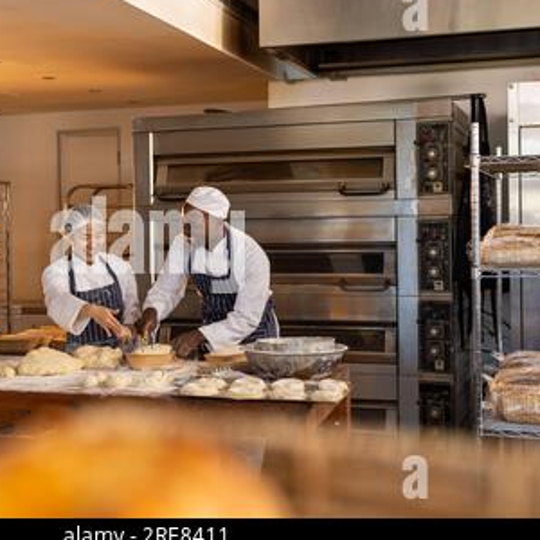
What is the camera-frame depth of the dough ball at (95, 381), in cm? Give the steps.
Edge pixels: (83, 381), (107, 379)
Real span across the view ≈ 5.9 cm
Span in the image = sqrt((107 - 83)^2 + (381 - 379)^2) = 24 px
Focal length ≈ 980 px
Depth = focal length * real span / span in the image = 980 * 5.9 / 24 = 240.9 cm
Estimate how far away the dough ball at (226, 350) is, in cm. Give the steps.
Edge pixels: (208, 355), (244, 351)
Real span across the view ≈ 10.2 cm
Span in the image = sqrt((244 - 208)^2 + (355 - 351)^2) = 36 px
Depth = focal length * real span / span in the image = 980 * 10.2 / 36 = 277.7 cm
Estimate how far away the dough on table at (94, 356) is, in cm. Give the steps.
Edge pixels: (72, 354), (123, 356)
Real span across the view ≈ 14.5 cm
Span in the image = sqrt((123 - 72)^2 + (356 - 354)^2) = 51 px
Depth = focal length * real span / span in the image = 980 * 14.5 / 51 = 278.6 cm
